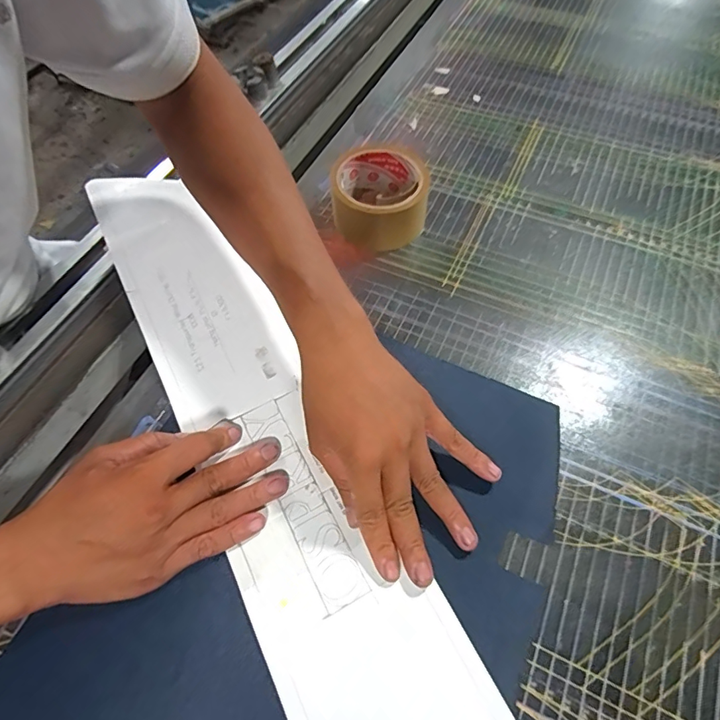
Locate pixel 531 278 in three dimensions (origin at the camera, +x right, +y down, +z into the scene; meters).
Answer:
(0.158, -0.075, 0.433)

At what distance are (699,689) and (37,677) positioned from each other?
395 mm

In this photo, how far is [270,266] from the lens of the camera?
316 millimetres

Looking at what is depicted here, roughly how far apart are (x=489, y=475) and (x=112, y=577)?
25.2cm

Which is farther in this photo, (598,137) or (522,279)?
(598,137)

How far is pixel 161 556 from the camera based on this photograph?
0.296 meters

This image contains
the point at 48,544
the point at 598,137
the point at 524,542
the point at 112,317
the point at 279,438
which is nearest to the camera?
the point at 48,544

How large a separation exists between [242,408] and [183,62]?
9.59 inches

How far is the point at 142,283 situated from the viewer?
0.414 m

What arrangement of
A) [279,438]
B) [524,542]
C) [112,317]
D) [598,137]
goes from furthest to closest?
[598,137], [112,317], [279,438], [524,542]

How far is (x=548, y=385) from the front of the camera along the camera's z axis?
377mm

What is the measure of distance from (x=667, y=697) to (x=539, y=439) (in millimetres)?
164

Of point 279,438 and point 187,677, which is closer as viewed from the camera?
point 187,677

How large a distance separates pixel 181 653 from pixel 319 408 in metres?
0.172

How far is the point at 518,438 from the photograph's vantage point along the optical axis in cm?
35.6

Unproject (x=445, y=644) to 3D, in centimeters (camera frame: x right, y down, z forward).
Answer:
(5.2, 17.5, 28.8)

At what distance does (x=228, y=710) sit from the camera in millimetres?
273

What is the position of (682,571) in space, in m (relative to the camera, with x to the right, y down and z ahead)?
(0.210, 0.138, 0.306)

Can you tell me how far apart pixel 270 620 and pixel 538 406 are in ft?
0.809

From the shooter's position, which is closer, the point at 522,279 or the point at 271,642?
the point at 271,642

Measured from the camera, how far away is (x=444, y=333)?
40.3 cm

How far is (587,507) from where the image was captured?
12.91 inches

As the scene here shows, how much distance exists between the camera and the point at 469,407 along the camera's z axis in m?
0.368
